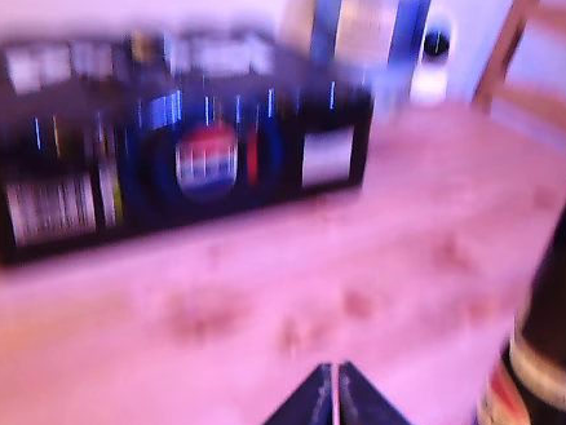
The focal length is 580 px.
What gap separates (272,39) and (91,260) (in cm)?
34.3

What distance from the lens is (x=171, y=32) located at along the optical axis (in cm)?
67.0

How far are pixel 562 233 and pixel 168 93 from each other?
367mm

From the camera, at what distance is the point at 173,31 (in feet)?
2.227

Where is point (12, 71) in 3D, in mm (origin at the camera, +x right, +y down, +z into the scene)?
(-232, -120, 529)

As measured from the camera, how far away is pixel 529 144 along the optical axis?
815 millimetres

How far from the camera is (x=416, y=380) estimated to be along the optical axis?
422mm

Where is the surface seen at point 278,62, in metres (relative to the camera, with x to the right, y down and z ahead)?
(-0.004, -0.158, 0.632)

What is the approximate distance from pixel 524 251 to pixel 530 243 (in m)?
0.020

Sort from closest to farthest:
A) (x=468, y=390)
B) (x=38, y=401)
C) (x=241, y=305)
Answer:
(x=38, y=401) < (x=468, y=390) < (x=241, y=305)

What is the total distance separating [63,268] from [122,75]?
18.2cm

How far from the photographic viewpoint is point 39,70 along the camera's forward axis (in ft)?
1.764

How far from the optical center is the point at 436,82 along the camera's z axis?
2.945 ft

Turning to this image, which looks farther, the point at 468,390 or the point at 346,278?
the point at 346,278

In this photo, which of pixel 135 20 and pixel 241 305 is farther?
pixel 135 20

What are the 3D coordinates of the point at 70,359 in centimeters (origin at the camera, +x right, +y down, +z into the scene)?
(-14.8, 10.3, 41.2)

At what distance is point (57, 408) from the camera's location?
377 mm

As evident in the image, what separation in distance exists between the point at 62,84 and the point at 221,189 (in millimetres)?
158

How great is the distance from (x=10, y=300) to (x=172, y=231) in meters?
0.142

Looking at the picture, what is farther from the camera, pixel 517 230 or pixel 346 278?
pixel 517 230

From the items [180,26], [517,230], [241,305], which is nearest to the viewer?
[241,305]

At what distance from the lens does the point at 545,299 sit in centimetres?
26.5

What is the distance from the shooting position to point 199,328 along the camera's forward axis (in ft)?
1.476
